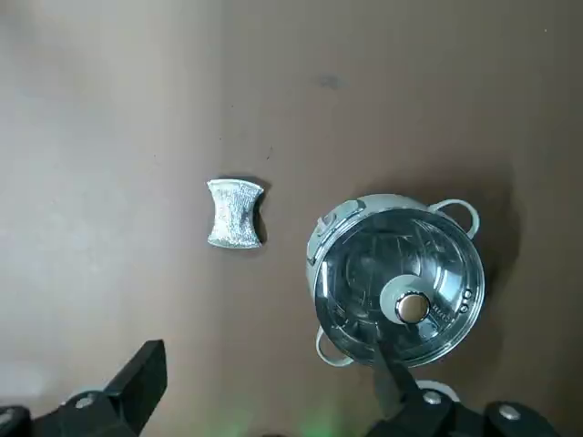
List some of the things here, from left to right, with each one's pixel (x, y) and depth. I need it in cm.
silver sponge: [234, 199]; 59.0 cm
white pot: [335, 223]; 50.8 cm
clear glass lid: [413, 280]; 45.5 cm

